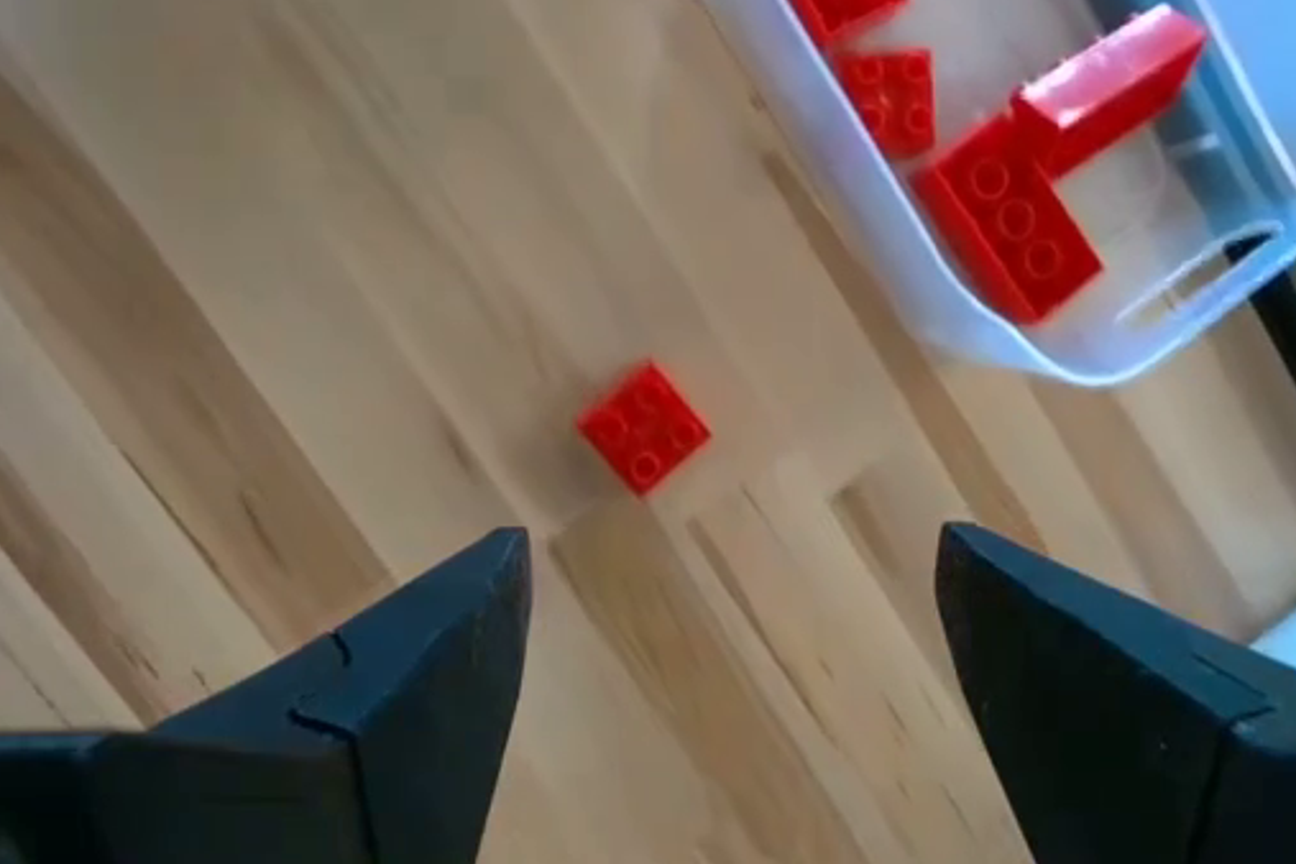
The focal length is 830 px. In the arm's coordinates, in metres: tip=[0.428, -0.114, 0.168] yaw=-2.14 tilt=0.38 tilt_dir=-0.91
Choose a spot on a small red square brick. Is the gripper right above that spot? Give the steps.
Small red square brick: at (648, 433)
Spot straight below the gripper: (633, 475)
Offset right in the image ≈ 0.004 m
Offset up in the image ≈ 0.014 m
Image right, in the arm's axes = (cos(yaw), sin(yaw)) = (cos(-2.14), sin(-2.14)) = (-0.539, -0.842)
Image up, in the arm's axes = (-sin(yaw), cos(yaw)) = (0.842, -0.539)
Move = offset right × image right + offset up × image up = 0.004 × (-0.539, -0.842) + 0.014 × (0.842, -0.539) = (0.010, -0.011) m
Target = tip + move = (0.428, -0.114) + (0.010, -0.011) = (0.438, -0.125) m
Distance to move = √(0.010² + (-0.011)²) = 0.015 m
Lined up (within 0.02 m)? 0.015 < 0.02, so yes
